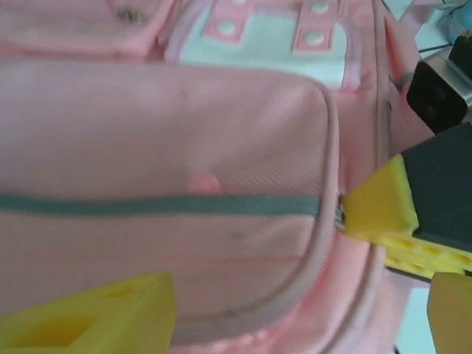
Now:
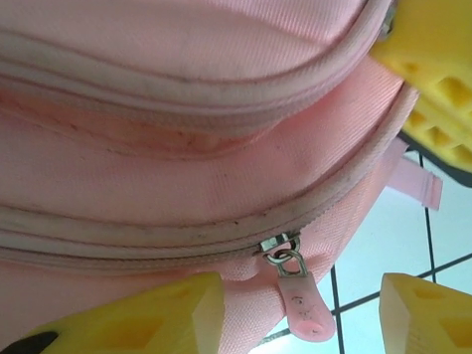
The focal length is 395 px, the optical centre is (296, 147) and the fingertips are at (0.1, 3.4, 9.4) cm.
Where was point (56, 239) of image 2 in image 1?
out of view
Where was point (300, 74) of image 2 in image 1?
[290, 285]
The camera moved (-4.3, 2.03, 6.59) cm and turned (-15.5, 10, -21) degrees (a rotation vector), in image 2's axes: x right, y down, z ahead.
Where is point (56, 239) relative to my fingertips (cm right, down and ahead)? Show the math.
Match in image 1: out of view, so can't triangulate
Depth by eye ~ 8.8 cm
Right of the camera = (x - centre x) * depth / focal length = (56 - 296) * 8.8 / 395 = -5.3 cm
Down from the camera = (y - centre y) * depth / focal length = (239 - 147) * 8.8 / 395 = 2.0 cm
Offset = (right, down, depth) - fingertips = (-5.3, 2.0, 8.8) - (0.1, 3.4, 9.4) = (-5.4, -1.4, -0.6) cm
Between the fingers? no
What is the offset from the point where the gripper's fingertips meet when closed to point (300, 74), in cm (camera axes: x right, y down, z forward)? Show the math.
Match in image 1: (290, 285)
Lens distortion: small
Corrected for the turn = (290, 285) rotated by (15.5, -10, 21) degrees = (194, 154)
Shift in x = 194 - 300 = -106 px
Pixels from centre = 194 - 296 = -102 px
Depth = (focal length * move right - pixels from centre * move ahead) / shift = (395 * (-4.3) - (-102) * 6.59) / (-106) = (-1698.5 - (-672.18)) / (-106) = -1026.32 / (-106) = 9.7 cm
Right of the camera = (x - centre x) * depth / focal length = (300 - 296) * 9.7 / 395 = 0.1 cm
Down from the camera = (y - centre y) * depth / focal length = (74 - 147) * 9.7 / 395 = -1.8 cm
Offset = (right, down, depth) - fingertips = (0.1, -1.8, 9.7) - (0.1, 3.4, 9.4) = (0.0, -5.2, 0.3) cm
Between the fingers? no
